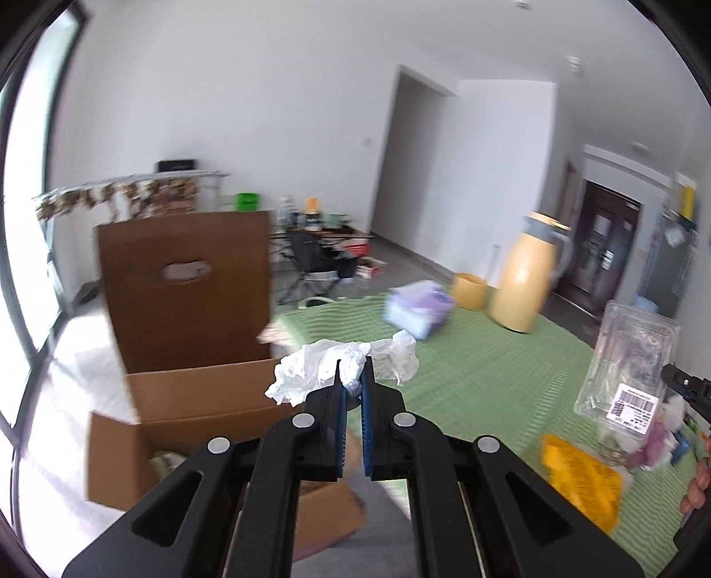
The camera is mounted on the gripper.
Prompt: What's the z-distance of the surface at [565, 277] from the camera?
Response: Its depth is about 3.73 m.

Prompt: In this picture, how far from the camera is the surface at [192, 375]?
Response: Approximately 0.35 m.

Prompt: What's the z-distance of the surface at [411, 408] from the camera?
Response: Its depth is about 0.36 m.

